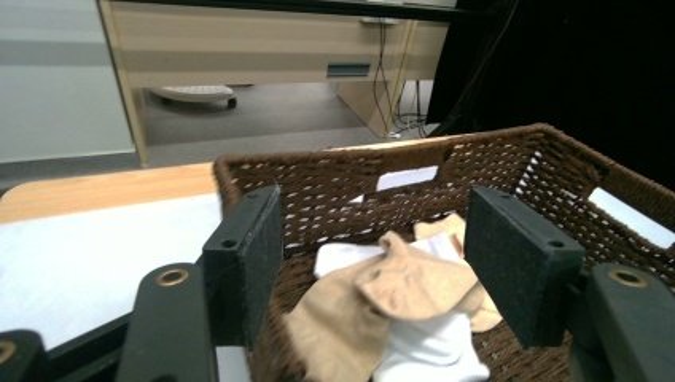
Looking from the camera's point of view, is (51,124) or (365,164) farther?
(51,124)

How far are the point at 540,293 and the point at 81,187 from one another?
0.49 m

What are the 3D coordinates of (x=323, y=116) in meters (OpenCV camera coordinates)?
(-0.082, -0.433, 2.017)

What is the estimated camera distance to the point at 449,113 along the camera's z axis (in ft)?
5.29

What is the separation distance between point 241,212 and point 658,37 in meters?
1.38

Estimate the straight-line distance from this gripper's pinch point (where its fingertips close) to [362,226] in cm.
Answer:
25.8

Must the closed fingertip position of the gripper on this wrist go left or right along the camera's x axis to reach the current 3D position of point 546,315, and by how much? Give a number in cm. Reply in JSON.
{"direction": "right", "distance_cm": 3.4}

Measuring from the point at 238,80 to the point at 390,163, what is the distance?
125.9cm

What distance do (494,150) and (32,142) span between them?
1532 mm

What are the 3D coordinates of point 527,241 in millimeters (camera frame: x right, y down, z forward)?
(41, 11, 74)

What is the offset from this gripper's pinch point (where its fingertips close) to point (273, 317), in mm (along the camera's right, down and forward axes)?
(-40, 53, 50)

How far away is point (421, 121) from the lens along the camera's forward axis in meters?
1.95

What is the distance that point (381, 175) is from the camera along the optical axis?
339 mm

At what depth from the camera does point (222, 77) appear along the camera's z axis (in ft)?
4.55

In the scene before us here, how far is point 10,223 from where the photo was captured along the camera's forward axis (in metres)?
0.34

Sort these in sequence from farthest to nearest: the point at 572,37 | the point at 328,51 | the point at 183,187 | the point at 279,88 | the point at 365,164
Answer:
the point at 279,88
the point at 328,51
the point at 572,37
the point at 183,187
the point at 365,164

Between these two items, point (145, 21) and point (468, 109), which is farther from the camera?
point (468, 109)

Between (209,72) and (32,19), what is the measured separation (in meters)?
0.52

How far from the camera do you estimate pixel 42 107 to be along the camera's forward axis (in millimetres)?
1175

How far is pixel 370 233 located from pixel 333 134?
1.52 metres

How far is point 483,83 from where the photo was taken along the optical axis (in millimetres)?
1445

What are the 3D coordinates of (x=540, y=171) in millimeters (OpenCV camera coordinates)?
(247, -25, 420)

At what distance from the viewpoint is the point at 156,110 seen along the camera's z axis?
180.7cm

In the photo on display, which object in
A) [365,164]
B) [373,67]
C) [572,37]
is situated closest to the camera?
[365,164]

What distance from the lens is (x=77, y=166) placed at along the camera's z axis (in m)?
1.33

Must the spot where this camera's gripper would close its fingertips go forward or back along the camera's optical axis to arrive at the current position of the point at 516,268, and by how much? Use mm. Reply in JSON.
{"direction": "back", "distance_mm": 36}

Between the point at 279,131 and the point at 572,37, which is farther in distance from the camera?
the point at 279,131
